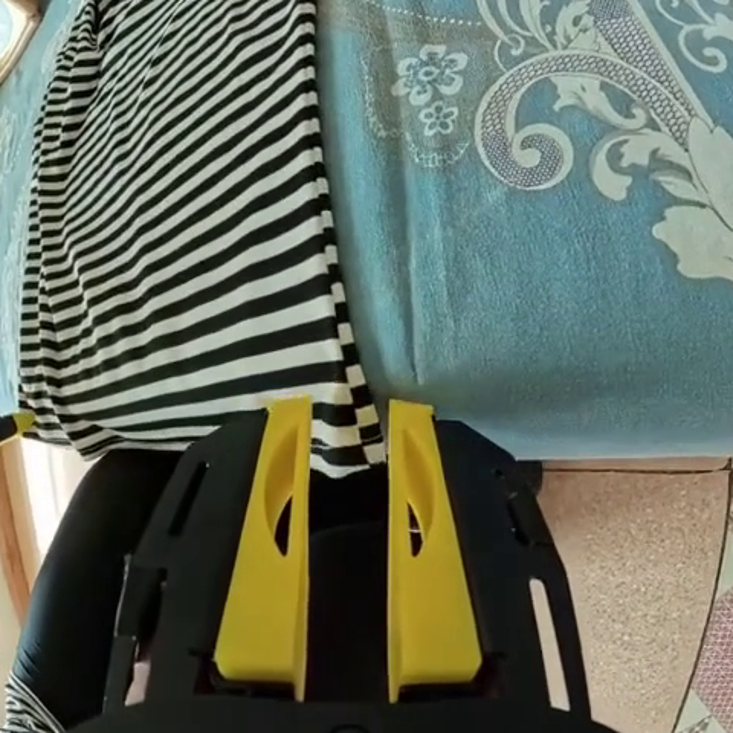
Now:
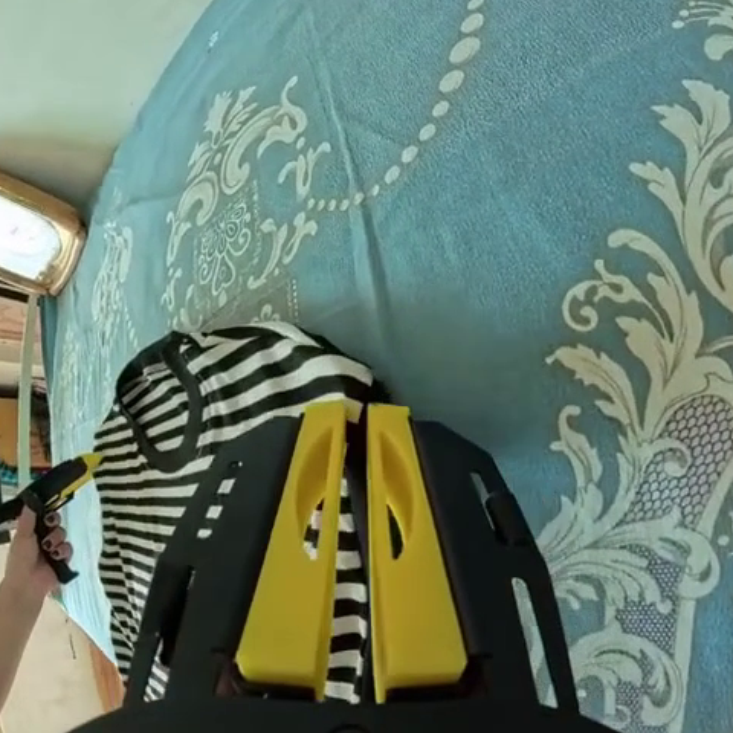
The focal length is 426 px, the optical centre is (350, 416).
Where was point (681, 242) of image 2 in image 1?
out of view
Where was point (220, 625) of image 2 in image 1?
on the gripper
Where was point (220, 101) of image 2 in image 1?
out of view
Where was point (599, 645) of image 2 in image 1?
out of view
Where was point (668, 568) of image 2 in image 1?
out of view
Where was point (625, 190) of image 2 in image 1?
out of view
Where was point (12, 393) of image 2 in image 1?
out of view
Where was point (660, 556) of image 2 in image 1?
out of view
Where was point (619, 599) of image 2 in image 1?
out of view
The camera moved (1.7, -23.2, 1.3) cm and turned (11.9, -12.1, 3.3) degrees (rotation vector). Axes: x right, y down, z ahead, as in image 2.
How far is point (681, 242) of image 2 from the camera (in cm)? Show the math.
Match in image 1: out of view, so can't triangulate
Estimated depth: about 9.3 cm
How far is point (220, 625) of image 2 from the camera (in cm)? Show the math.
Match in image 1: it moves with the camera, so can't triangulate
Estimated depth: about 6.3 cm
